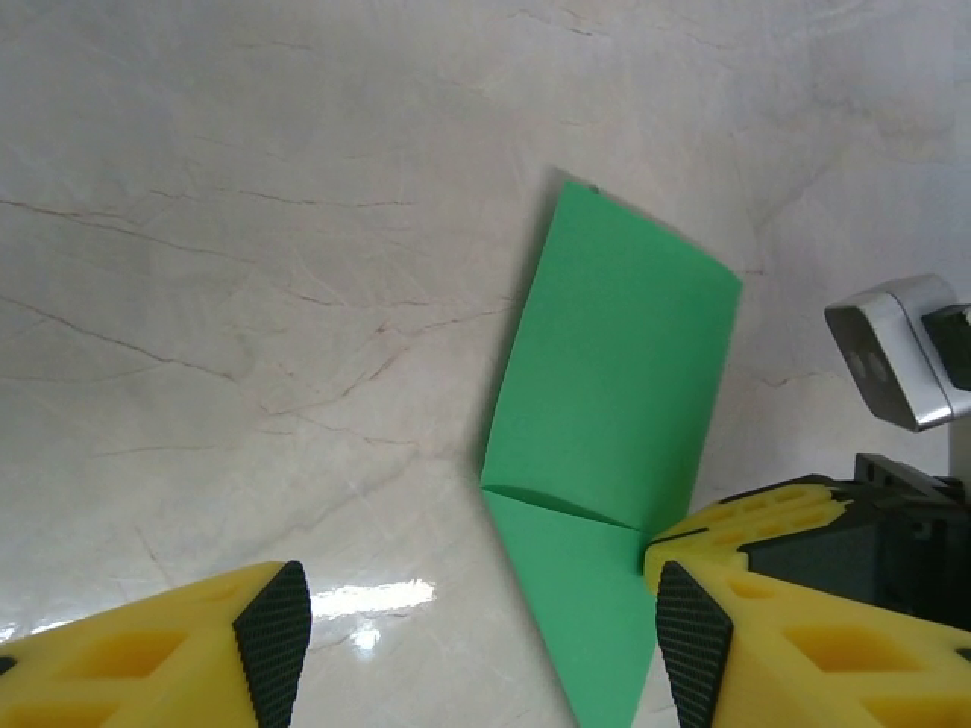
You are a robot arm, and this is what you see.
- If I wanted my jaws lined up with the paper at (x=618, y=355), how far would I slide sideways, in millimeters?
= right 47
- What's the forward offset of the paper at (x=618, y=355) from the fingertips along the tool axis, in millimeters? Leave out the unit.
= 113
